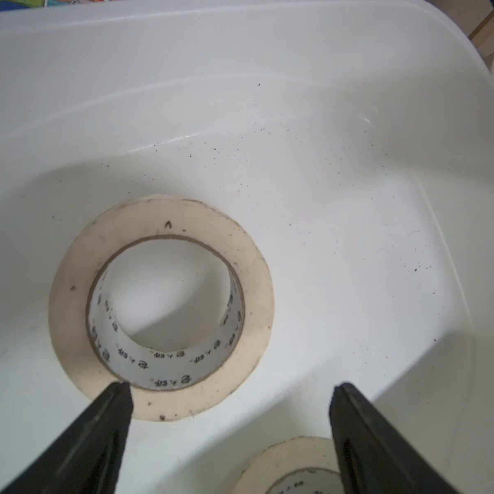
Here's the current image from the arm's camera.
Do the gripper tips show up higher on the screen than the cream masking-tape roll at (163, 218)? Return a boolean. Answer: False
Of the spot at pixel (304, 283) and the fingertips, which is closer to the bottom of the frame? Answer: The fingertips
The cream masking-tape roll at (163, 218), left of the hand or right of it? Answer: left
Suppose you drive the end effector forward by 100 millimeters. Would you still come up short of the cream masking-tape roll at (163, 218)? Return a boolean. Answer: False
